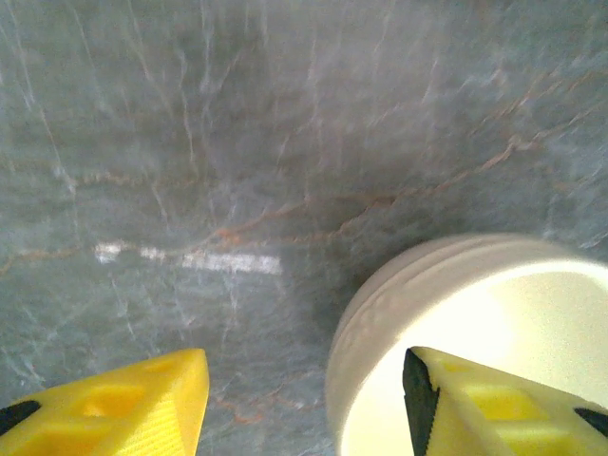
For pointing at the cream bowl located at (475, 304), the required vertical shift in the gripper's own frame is down.
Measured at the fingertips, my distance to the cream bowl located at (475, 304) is 10.9 cm.
